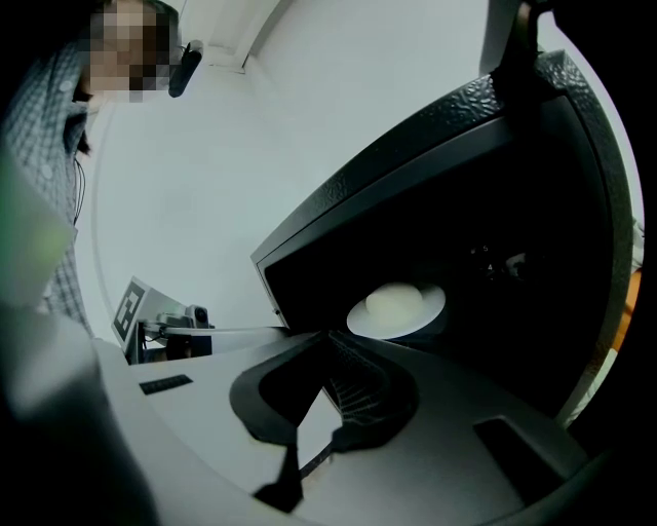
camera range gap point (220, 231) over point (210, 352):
45.2 centimetres.
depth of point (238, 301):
52.7 centimetres.
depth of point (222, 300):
51.1 centimetres.
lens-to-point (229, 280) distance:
52.8 centimetres.
